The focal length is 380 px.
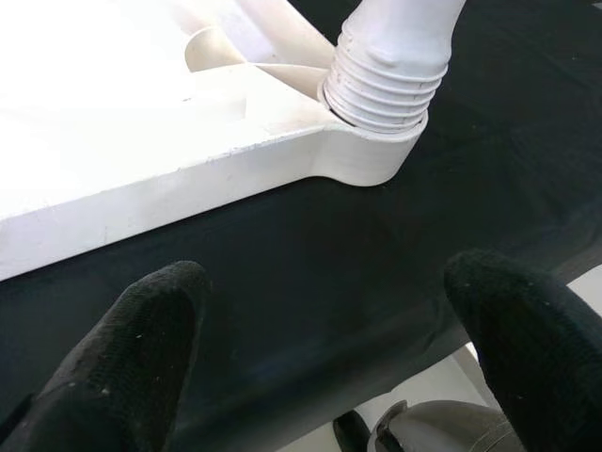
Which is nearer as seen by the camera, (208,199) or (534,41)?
(208,199)

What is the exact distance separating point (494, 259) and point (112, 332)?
0.268 feet

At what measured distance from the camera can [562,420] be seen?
6.2 centimetres

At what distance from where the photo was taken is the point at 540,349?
0.223ft

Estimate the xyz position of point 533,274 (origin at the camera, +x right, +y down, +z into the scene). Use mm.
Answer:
(47, 10, 79)

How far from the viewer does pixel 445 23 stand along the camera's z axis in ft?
0.558

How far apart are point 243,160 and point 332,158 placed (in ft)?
0.186

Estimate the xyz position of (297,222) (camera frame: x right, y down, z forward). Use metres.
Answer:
(-0.004, -0.001, 0.220)

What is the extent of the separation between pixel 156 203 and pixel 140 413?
136mm

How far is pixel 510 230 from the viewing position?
244 millimetres

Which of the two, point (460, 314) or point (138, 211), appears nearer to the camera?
point (460, 314)

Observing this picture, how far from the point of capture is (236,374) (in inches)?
6.79

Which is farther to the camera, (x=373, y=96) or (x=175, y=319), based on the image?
(x=373, y=96)

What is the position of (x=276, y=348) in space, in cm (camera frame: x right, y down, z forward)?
(-1.4, 5.9, 18.1)

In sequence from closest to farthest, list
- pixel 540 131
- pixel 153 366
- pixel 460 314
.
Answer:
pixel 153 366, pixel 460 314, pixel 540 131

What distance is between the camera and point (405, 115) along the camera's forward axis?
19.7 centimetres

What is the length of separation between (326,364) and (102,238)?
0.407 feet

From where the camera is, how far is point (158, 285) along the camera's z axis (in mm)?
80

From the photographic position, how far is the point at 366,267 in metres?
0.211

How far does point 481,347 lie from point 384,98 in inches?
5.33

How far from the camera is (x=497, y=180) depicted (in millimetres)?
269

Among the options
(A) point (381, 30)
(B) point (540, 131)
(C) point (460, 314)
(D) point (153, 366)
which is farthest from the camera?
(B) point (540, 131)

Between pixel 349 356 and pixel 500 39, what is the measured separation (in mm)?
380
